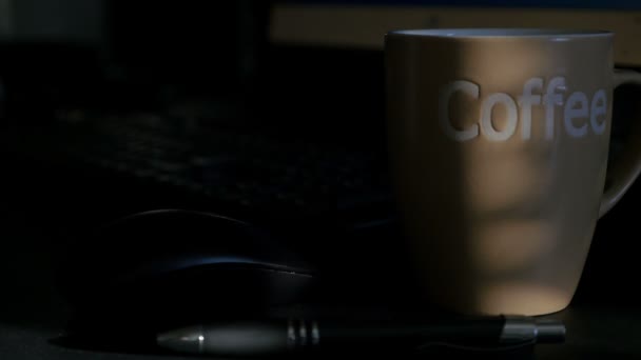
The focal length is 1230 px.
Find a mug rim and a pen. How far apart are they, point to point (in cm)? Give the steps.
Mug rim: at (501, 34), depth ≈ 49.3 cm
Pen: at (358, 335), depth ≈ 42.9 cm
Gap in the image plane ≈ 12.7 cm
Depth gap = 49.3 - 42.9 = 6.4 cm
Straight-line distance = sqrt(gap in the image plane^2 + depth gap^2) = sqrt(12.7^2 + 6.4^2) = 14.2 cm
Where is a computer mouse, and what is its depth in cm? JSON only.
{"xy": [178, 273], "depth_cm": 45.0}
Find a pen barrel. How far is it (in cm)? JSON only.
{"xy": [408, 333], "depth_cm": 42.9}
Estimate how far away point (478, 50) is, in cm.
43.7
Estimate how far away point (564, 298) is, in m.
0.471
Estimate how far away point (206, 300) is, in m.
0.462
